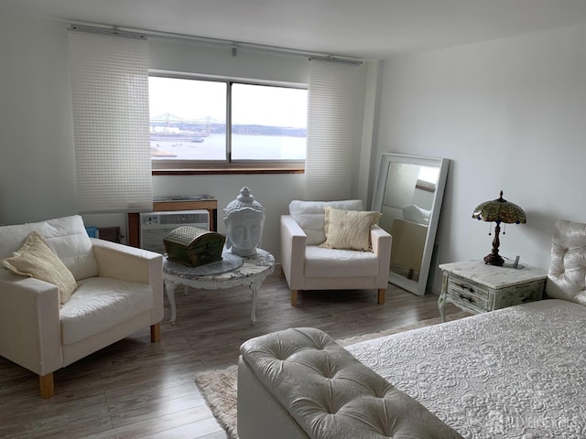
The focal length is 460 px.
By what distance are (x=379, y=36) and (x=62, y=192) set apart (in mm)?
2798

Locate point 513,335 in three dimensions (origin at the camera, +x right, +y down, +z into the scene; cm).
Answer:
(109, 57, 227)

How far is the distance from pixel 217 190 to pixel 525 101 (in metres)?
2.65

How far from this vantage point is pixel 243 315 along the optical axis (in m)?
3.53

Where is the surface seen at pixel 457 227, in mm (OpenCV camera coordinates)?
(1399, 66, 3916)

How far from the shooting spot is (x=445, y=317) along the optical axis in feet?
11.3

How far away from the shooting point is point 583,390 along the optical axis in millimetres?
1815

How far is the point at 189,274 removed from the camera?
3.06 m

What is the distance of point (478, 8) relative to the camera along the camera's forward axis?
2.64 m

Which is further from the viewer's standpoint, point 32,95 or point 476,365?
point 32,95

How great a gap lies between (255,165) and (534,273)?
2649mm

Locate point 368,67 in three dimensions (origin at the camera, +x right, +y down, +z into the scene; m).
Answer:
(0.78, -1.58, 4.78)

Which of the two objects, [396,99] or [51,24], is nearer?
[51,24]

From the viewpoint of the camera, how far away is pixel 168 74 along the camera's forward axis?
4.05 m

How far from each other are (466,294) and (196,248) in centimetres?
184

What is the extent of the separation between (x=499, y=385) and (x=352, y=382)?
64 centimetres

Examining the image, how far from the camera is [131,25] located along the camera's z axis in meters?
3.47

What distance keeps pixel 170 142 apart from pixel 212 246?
4.63 feet

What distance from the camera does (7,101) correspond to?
346 cm

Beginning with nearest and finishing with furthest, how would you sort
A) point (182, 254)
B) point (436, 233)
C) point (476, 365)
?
point (476, 365), point (182, 254), point (436, 233)

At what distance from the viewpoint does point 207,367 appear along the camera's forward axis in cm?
276

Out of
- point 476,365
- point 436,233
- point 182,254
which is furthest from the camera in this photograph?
point 436,233
